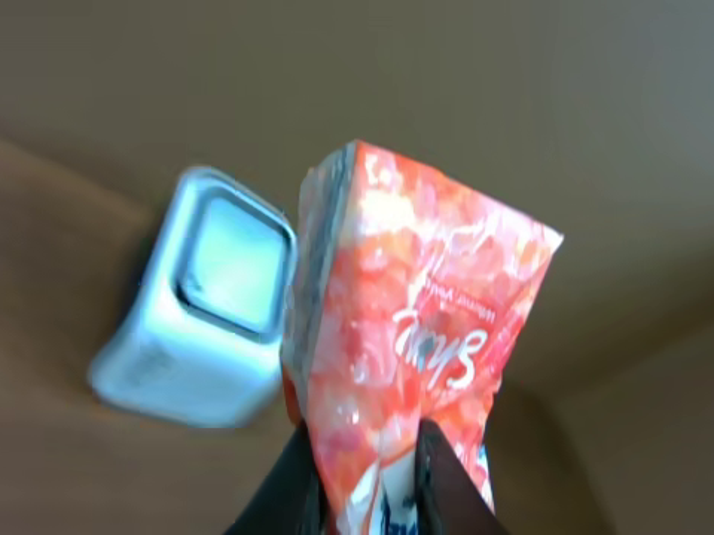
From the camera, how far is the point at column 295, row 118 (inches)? The point at column 295, row 118 sits about 13.7 inches away.
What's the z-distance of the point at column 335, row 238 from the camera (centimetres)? It's 8.0 centimetres away.
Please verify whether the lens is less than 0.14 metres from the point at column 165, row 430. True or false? false
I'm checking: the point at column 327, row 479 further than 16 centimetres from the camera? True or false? false
